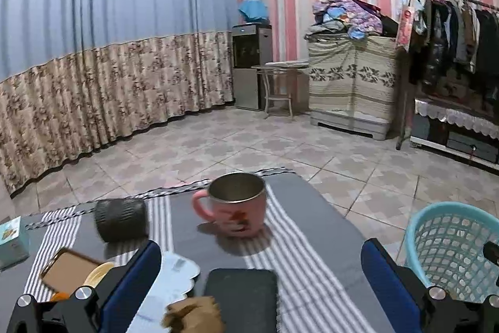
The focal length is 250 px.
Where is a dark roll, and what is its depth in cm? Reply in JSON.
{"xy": [121, 219], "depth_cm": 29.0}
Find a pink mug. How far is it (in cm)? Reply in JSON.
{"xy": [236, 207], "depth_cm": 28.5}
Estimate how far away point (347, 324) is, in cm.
20.0
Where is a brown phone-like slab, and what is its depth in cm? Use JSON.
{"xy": [69, 272], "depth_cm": 24.5}
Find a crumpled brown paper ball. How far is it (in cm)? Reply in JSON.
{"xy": [196, 330], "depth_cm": 16.5}
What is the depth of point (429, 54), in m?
1.288
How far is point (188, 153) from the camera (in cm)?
179.2
